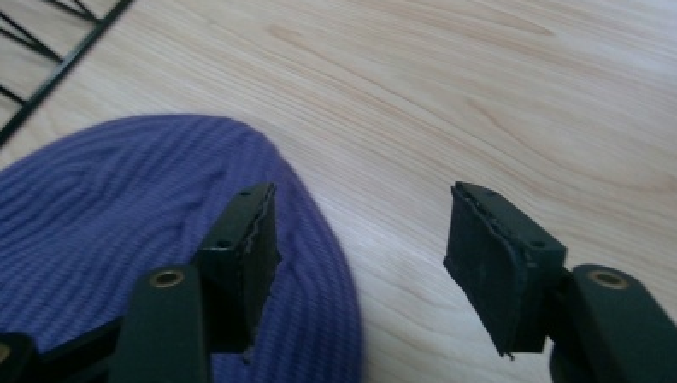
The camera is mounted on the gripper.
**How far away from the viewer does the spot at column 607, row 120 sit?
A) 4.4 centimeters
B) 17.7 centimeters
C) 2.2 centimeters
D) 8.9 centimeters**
B

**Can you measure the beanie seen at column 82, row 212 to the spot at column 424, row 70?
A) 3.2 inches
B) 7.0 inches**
B

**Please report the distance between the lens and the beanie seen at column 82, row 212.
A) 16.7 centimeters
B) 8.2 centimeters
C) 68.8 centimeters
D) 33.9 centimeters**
A

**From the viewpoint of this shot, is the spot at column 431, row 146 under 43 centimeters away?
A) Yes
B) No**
A

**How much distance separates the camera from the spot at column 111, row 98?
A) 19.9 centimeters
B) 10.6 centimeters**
A

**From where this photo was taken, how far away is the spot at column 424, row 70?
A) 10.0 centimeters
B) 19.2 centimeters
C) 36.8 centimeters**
B

